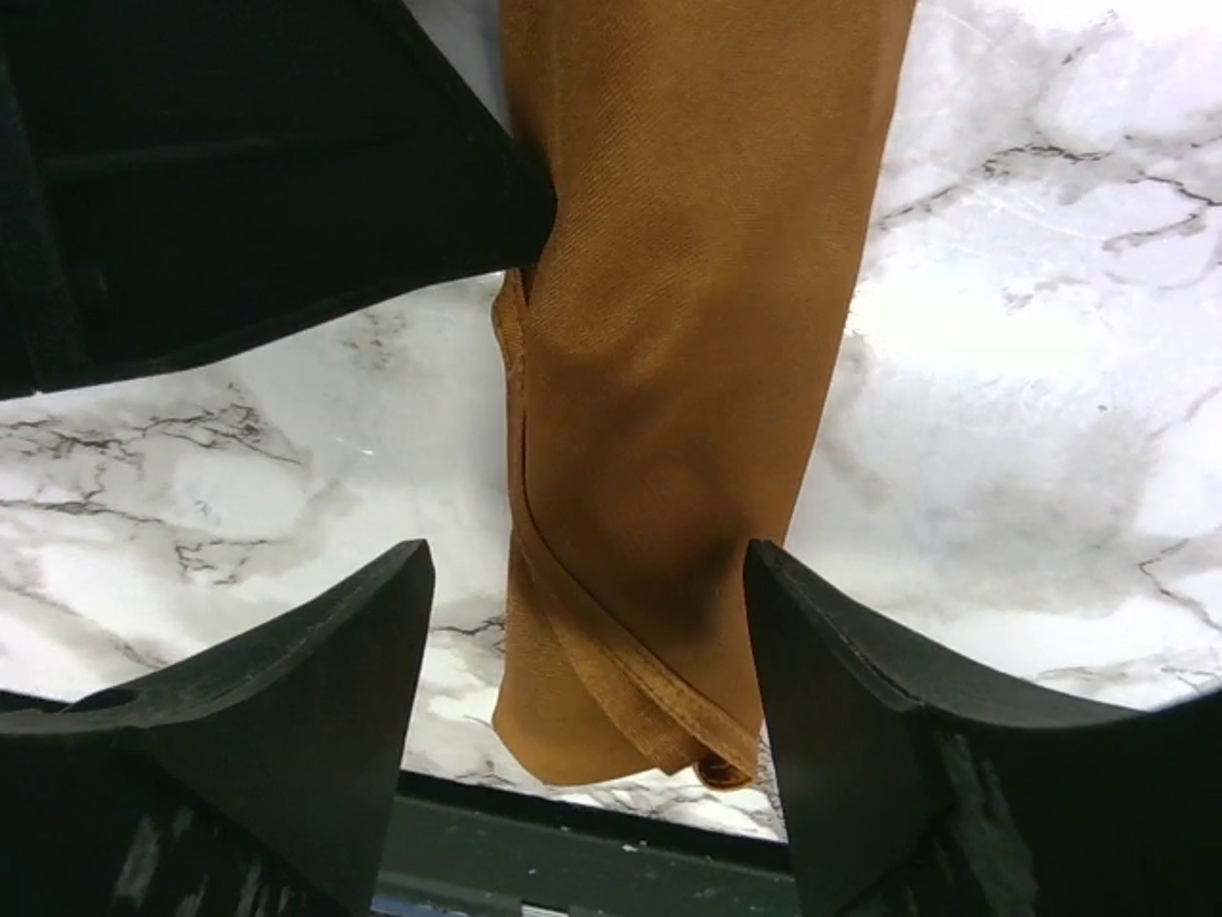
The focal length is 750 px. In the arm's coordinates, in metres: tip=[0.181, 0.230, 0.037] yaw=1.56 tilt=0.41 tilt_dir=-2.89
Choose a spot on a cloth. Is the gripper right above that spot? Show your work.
Cloth: pixel (711, 134)
Where the gripper would land: (585, 561)
Error right in the picture ~ 0.021 m
Error up in the picture ~ 0.077 m
Picture right, in the arm's axes = (cos(yaw), sin(yaw)) = (cos(1.56), sin(1.56)) = (0.011, 1.000)
Picture up, in the arm's axes = (-sin(yaw), cos(yaw)) = (-1.000, 0.011)
Move = error right * picture right + error up * picture up = 0.021 * (0.011, 1.000) + 0.077 * (-1.000, 0.011) = (-0.077, 0.022) m
New position = tip + move = (0.181, 0.230) + (-0.077, 0.022) = (0.104, 0.252) m
Length of the move = sqrt((-0.077)**2 + 0.022**2) = 0.080 m
Lined up (within 0.02 m)? 0.080 >= 0.02, so no
